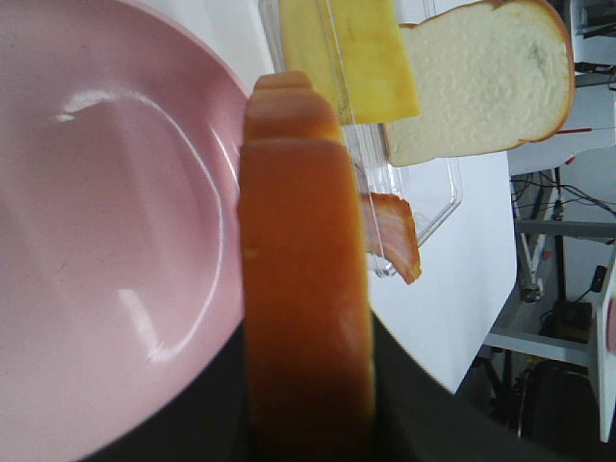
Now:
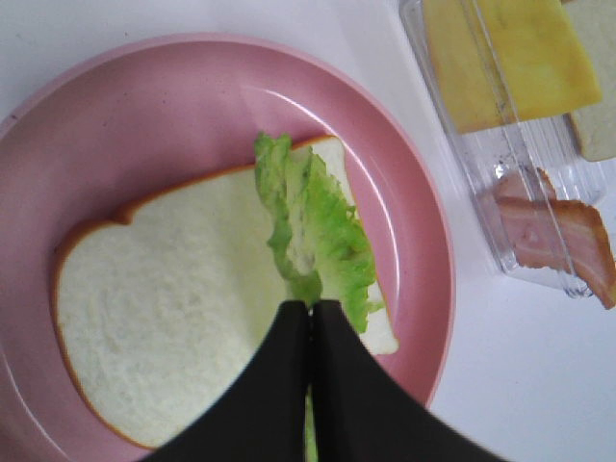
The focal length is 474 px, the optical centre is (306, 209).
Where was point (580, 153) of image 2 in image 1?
[388, 159]
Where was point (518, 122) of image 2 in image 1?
[354, 124]
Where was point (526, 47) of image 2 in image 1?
[368, 60]
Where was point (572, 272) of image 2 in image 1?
[382, 255]
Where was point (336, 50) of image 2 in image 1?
[198, 26]
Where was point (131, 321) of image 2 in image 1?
out of view
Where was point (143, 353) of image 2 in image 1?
out of view
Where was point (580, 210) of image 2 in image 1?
[396, 202]
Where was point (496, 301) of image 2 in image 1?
hidden
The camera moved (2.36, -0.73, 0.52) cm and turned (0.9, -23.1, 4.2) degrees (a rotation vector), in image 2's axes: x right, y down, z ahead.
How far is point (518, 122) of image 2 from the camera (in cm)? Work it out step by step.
Match in image 1: (354, 124)
Lens distortion: small
With the camera's turn undone = (354, 124) rotated by (-0.9, 23.1, -4.2) degrees = (559, 110)
Disparity in x = 559 - 518 = 41 px
Pixels from centre = 559 - 306 = 253 px
Depth = (focal length * move right - pixels from centre * move ahead) / disparity = (474 * 2.36 - 253 * 0.52) / 41 = (1118.64 - 131.56) / 41 = 987.08 / 41 = 24.1 cm
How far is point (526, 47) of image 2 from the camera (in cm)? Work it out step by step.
Match in image 1: (368, 60)
Lens distortion: small
With the camera's turn undone = (368, 60) rotated by (-0.9, 23.1, -4.2) degrees = (571, 35)
Disparity in x = 571 - 526 = 45 px
Pixels from centre = 571 - 306 = 265 px
Depth = (focal length * move right - pixels from centre * move ahead) / disparity = (474 * 2.36 - 265 * 0.52) / 45 = (1118.64 - 137.8) / 45 = 980.84 / 45 = 21.8 cm
